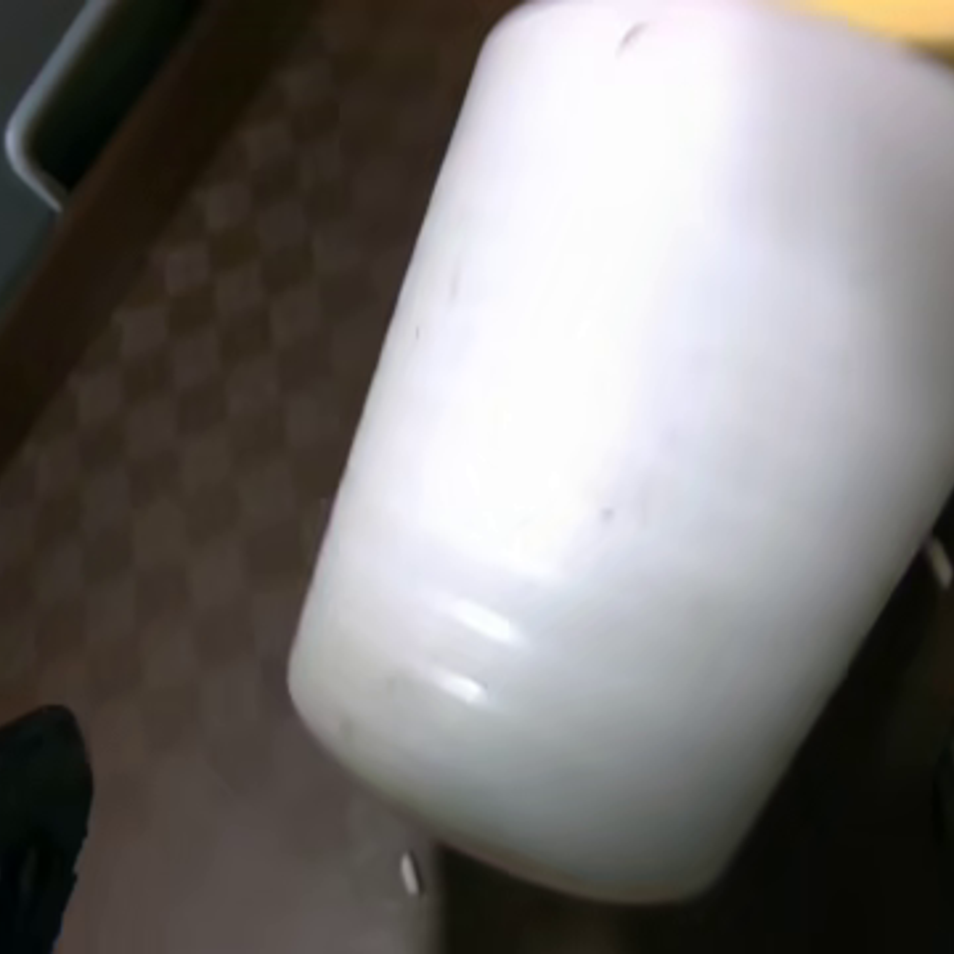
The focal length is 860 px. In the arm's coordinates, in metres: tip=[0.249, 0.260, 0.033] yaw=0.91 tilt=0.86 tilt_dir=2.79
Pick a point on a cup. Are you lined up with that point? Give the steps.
Cup: at (682, 425)
Where the gripper would land if lowered vertically: (499, 788)
Gap right in the picture ≈ 0.025 m
Gap up in the picture ≈ 0.031 m
Picture right, in the arm's axes = (cos(yaw), sin(yaw)) = (cos(0.91), sin(0.91)) = (0.614, 0.790)
Picture up, in the arm's axes = (-sin(yaw), cos(yaw)) = (-0.790, 0.614)
Move = gap right × picture right + gap up × picture up = 0.025 × (0.614, 0.790) + 0.031 × (-0.790, 0.614) = (-0.009, 0.039) m
Target = tip + move = (0.249, 0.260) + (-0.009, 0.039) = (0.240, 0.299) m
Length of the move = √((-0.009)² + 0.039²) = 0.040 m
Lined up (within 0.02 m)? 0.040 ≥ 0.02, so no
